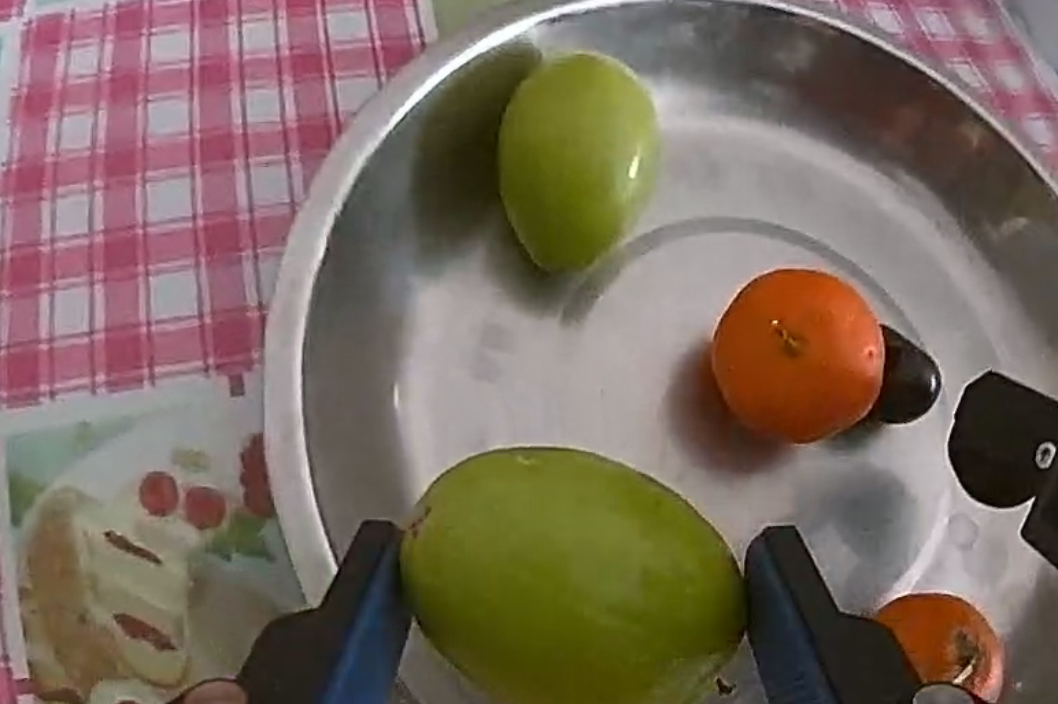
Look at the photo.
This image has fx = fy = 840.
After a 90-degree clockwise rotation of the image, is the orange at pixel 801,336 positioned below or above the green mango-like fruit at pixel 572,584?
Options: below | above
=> below
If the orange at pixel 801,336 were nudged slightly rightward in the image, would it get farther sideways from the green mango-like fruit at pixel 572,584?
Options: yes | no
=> yes
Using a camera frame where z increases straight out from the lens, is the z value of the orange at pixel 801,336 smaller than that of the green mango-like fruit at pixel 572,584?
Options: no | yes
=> no
